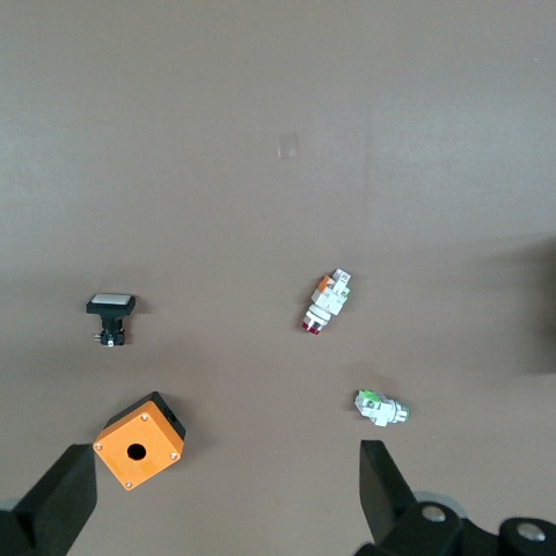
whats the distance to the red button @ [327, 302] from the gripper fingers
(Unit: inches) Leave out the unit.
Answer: 14.9
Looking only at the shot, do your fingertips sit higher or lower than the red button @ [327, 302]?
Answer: lower
